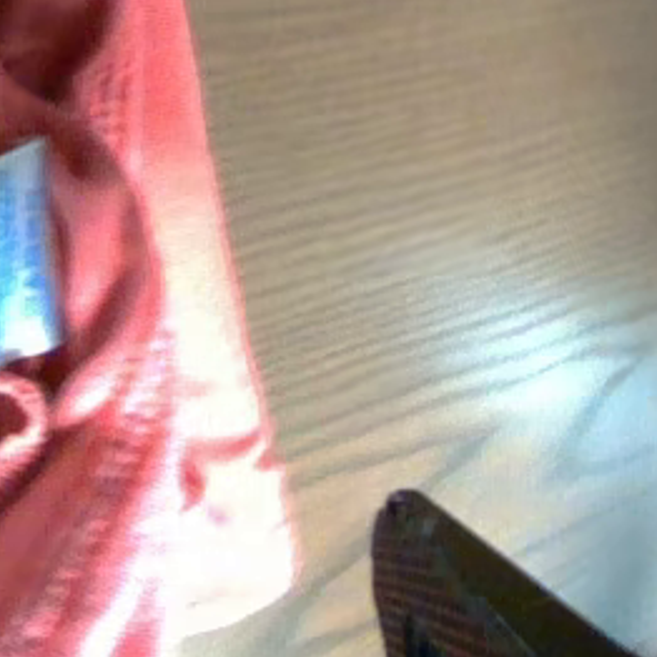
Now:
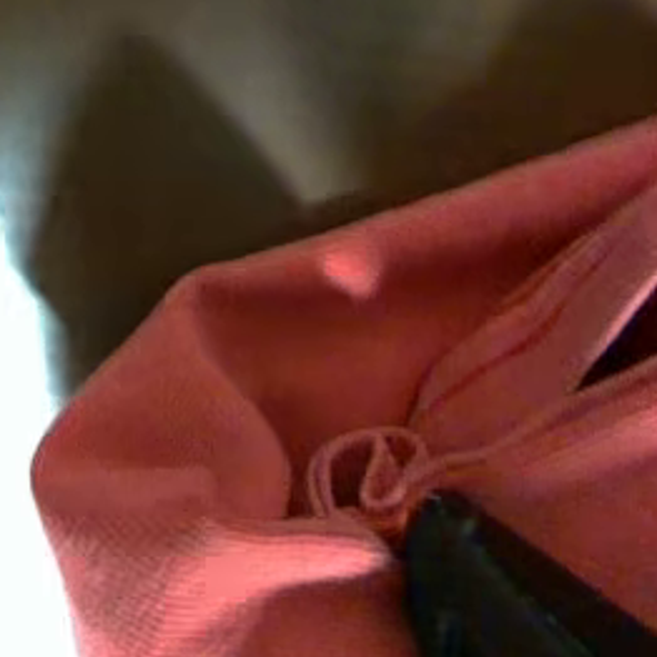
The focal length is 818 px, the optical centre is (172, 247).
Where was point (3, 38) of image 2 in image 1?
out of view
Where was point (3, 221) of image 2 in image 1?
out of view
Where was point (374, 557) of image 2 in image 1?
moved
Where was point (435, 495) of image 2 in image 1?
on the gripper
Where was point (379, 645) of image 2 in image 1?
moved
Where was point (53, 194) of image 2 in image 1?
out of view
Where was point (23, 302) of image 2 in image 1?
out of view
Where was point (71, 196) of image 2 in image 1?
out of view
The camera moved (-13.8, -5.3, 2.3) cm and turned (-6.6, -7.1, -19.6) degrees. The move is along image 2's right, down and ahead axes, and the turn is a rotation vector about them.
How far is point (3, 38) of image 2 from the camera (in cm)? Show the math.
In image 1: out of view, so can't triangulate
Depth by eye ≈ 8.4 cm
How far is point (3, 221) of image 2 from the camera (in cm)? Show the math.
In image 1: out of view, so can't triangulate
Depth by eye ≈ 9.4 cm
